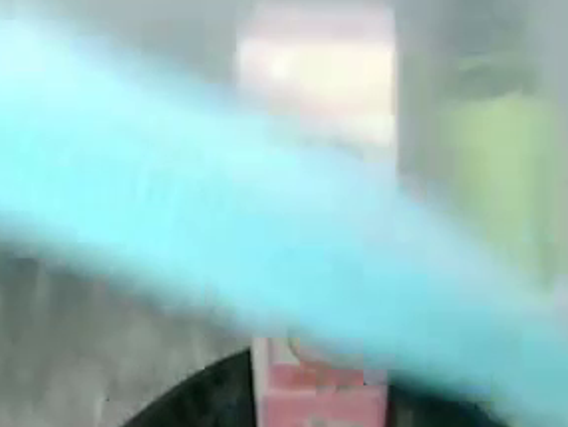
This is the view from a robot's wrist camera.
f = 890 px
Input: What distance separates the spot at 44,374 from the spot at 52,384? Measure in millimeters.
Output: 3
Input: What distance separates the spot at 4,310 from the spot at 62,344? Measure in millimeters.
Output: 15
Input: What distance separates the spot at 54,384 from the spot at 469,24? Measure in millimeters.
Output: 130
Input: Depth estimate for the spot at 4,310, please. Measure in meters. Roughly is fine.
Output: 0.22
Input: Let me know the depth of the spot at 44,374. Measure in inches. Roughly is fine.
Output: 9
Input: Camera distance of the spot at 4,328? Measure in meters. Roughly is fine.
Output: 0.22
